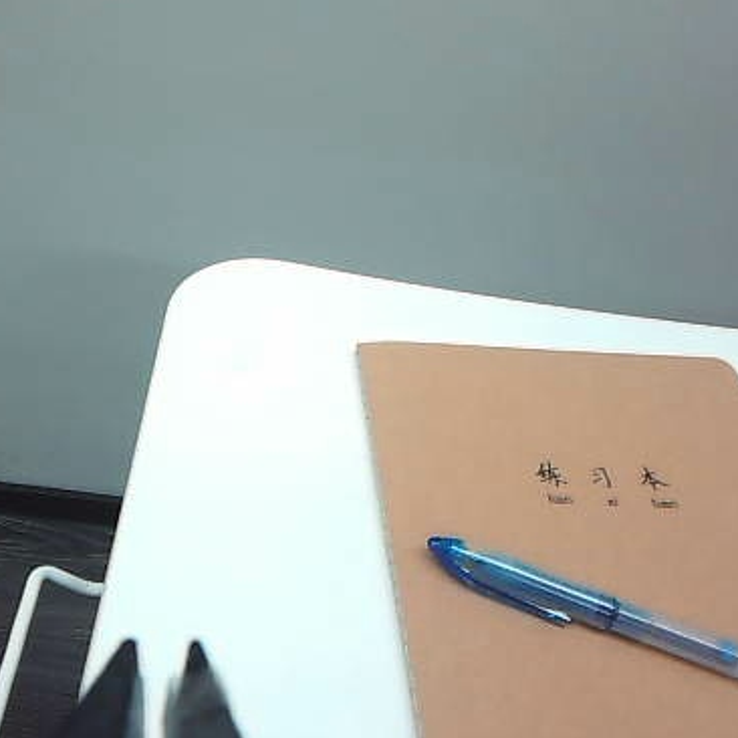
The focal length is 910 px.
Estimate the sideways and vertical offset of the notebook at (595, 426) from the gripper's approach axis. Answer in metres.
right 0.158, down 0.160
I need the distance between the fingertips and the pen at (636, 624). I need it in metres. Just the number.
0.271
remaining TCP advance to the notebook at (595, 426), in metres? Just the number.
0.263
